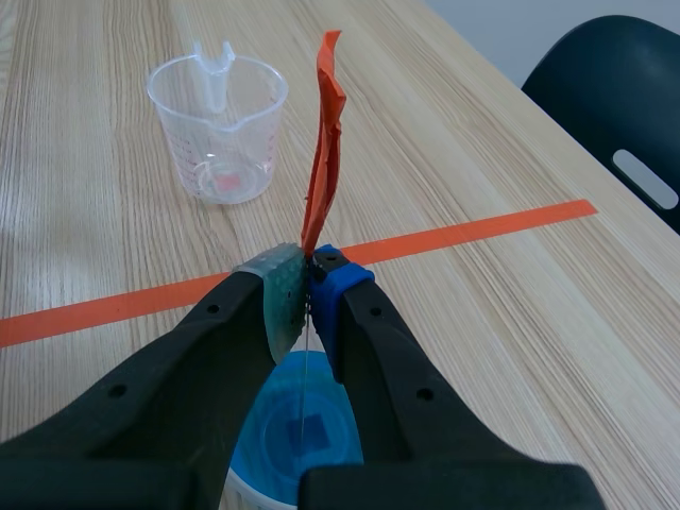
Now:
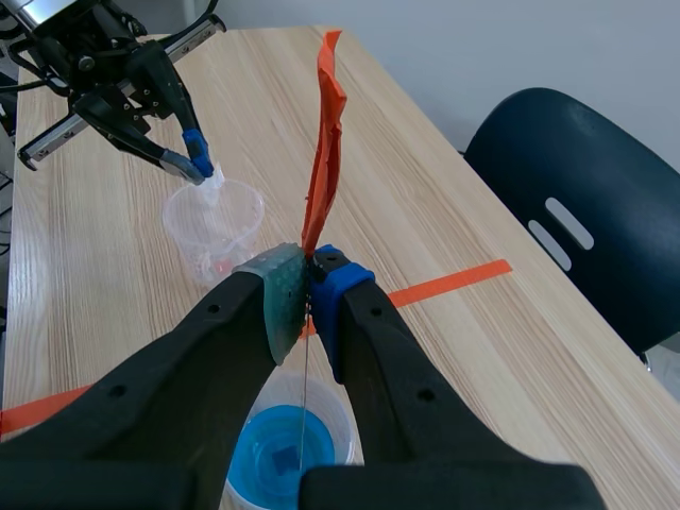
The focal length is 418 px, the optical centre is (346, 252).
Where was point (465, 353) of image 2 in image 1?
[550, 305]
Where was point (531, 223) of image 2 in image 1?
hidden
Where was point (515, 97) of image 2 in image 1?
[587, 26]
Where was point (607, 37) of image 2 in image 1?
out of view
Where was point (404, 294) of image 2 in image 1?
[463, 230]
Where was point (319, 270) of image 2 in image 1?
on the gripper
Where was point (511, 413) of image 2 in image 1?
[621, 387]
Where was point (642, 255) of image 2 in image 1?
out of view
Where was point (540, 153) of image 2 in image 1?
[612, 95]
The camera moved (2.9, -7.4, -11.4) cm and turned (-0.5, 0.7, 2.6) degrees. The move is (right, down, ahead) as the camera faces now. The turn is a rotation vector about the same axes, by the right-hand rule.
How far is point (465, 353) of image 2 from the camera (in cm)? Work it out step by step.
Same point in image 1: (550, 305)
Lens distortion: small
Without the rotation = (550, 305) rotated by (0.5, -0.7, -2.6) degrees = (546, 292)
Disparity in x = 546 − 465 = 81 px
Pixels from centre = 546 − 346 = 200 px
Depth = (focal length × move right − pixels from centre × move ahead) / disparity = (418 × 2.9 − 200 × (-11.4)) / 81 = (1212.2 − (-2280)) / 81 = 3492.2 / 81 = 43.1 cm
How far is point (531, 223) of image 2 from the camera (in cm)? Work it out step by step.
Same point in image 1: hidden, so can't triangulate
Depth ≈ 74.2 cm
